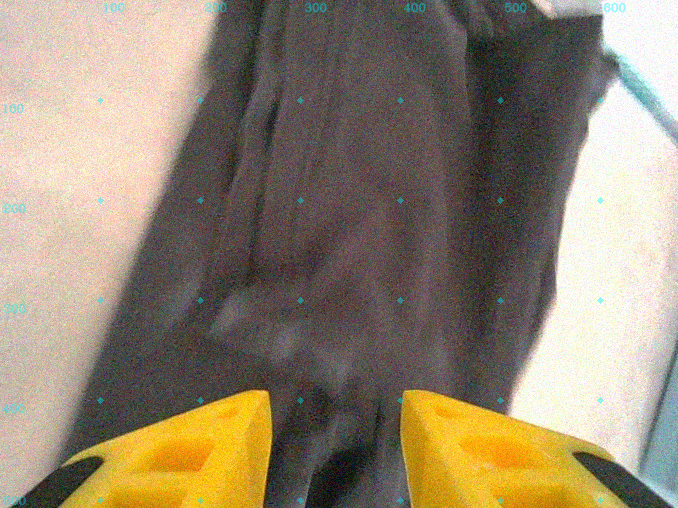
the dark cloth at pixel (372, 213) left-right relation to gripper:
Right
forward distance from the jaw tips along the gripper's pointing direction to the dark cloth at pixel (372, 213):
125 mm
